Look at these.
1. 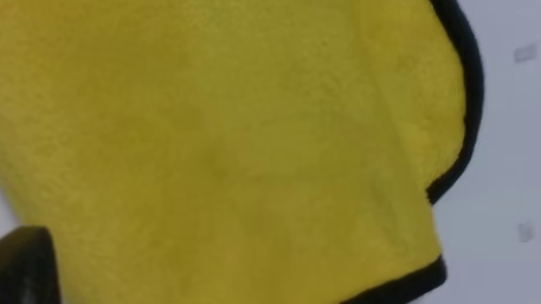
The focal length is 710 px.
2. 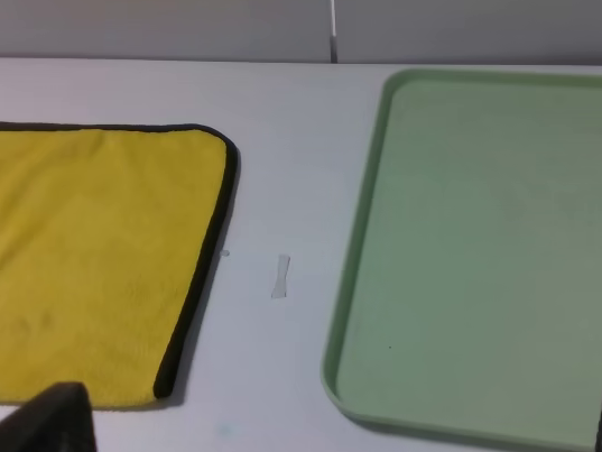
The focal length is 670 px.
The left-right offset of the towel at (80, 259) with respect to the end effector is 0.183 m left.
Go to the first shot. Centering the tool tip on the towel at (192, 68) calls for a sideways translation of 0.036 m left.
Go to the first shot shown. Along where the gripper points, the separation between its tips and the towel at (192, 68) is 0.106 m.
